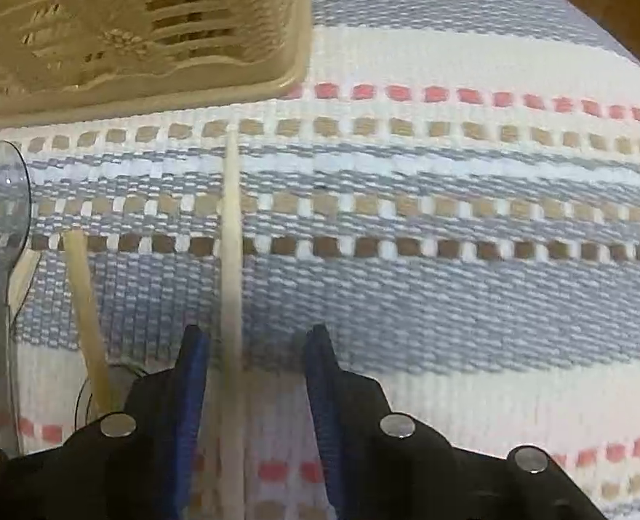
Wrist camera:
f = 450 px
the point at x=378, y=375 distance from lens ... 4.5 inches.
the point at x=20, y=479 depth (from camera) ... 2.5 inches.
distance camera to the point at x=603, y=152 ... 4.9 inches.
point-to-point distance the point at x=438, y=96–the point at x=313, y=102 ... 1.5 inches.
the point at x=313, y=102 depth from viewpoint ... 5.1 inches.
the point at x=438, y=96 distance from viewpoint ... 5.1 inches.
